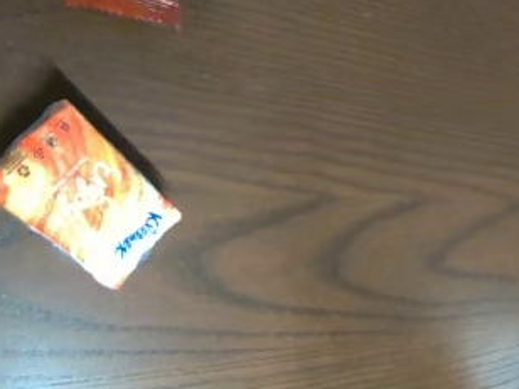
Camera-to-orange box at <63, 181> range?
A. 23.3 centimeters B. 10.8 centimeters
A
Determine the physical width of the orange box at <63, 181>.
A. 1.8 centimeters B. 3.0 centimeters C. 4.8 centimeters
C
length the orange box at <63, 181> please
A. 11.1 centimeters B. 7.1 centimeters
B
